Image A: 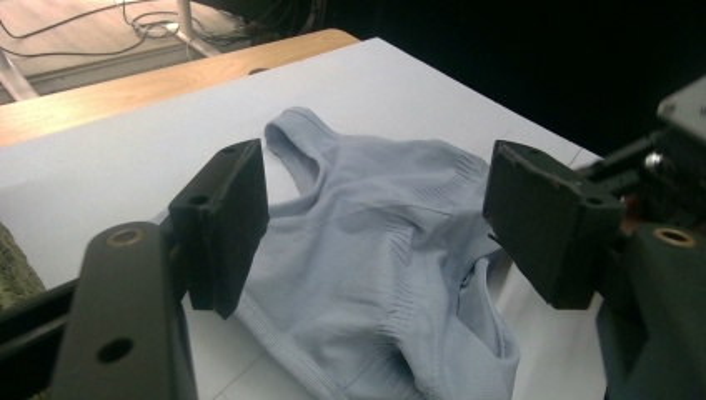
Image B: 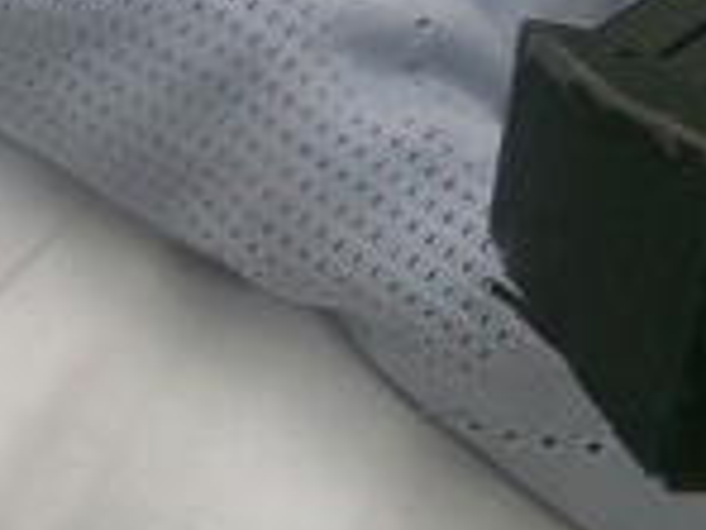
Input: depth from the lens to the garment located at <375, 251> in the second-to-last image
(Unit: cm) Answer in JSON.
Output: {"value_cm": 28.6}
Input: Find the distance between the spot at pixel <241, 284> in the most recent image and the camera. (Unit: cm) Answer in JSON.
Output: {"value_cm": 17.9}
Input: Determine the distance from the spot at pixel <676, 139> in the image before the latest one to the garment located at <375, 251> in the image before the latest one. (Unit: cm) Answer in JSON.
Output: {"value_cm": 21.2}
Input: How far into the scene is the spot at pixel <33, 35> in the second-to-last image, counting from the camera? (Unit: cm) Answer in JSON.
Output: {"value_cm": 159.7}
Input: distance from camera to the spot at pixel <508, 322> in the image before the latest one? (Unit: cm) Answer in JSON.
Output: {"value_cm": 30.2}
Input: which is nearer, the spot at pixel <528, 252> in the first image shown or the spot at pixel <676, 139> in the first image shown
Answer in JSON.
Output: {"value": "spot at pixel <528, 252> in the first image shown"}
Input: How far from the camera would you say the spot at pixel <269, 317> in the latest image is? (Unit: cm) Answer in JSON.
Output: {"value_cm": 17.8}
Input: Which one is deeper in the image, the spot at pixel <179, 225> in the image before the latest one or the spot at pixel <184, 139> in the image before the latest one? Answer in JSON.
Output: {"value": "spot at pixel <184, 139> in the image before the latest one"}
